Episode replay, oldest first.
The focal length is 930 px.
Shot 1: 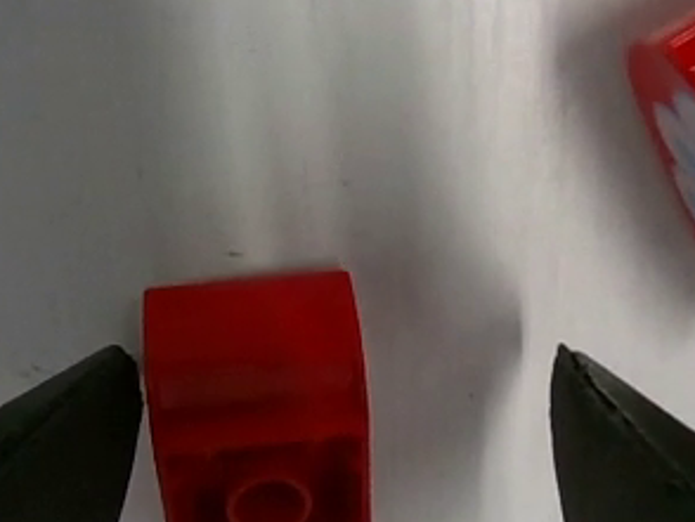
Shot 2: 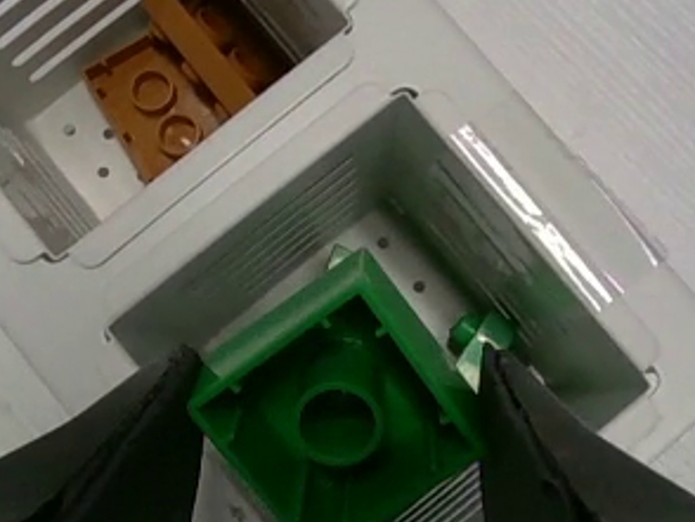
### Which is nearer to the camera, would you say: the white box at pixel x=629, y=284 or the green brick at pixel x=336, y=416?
The green brick.

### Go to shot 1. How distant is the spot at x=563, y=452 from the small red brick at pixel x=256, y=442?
1.8 inches.

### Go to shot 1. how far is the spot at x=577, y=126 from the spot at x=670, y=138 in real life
0.7 inches.

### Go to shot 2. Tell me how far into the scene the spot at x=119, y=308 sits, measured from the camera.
7.0 inches.

